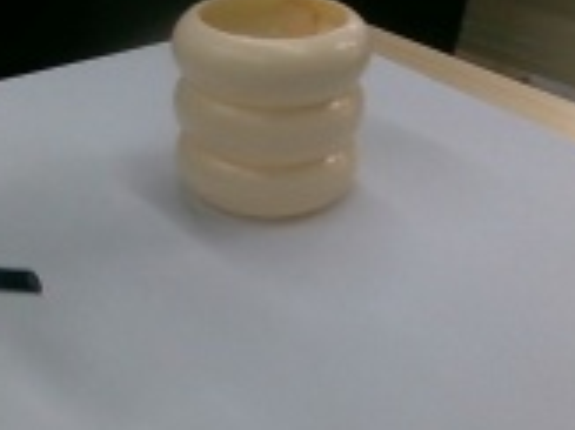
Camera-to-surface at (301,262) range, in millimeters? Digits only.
384

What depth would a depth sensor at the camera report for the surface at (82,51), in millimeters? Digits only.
982

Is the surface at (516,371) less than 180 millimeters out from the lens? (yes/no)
No

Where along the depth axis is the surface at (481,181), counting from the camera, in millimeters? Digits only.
462

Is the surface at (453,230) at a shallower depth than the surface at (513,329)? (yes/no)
No

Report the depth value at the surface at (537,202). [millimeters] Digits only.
445

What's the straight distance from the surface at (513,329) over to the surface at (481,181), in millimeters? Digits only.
132

